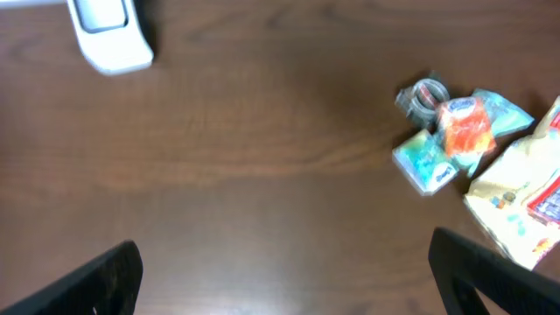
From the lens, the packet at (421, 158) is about 38.4 centimeters away.
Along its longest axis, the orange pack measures 7.6 centimeters.
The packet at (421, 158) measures 5.9 centimeters across.
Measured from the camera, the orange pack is 37.1 centimeters away.
